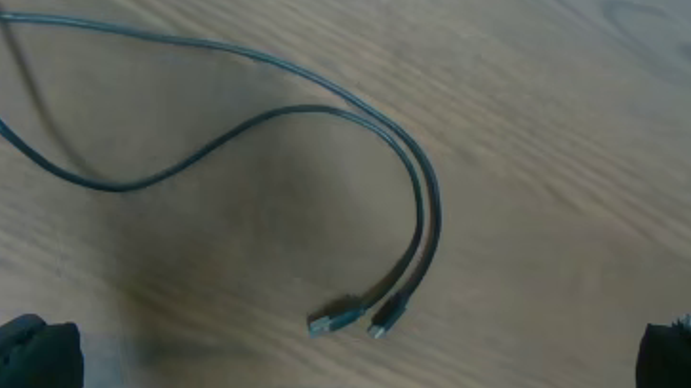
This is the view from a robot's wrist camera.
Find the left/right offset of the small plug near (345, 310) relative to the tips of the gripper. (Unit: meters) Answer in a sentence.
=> To line the gripper up with the small plug near (345, 310), it needs to move 0.01 m to the left.
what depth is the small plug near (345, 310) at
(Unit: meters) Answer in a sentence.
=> Relative to the camera, the small plug near (345, 310) sits at a depth of 0.38 m.
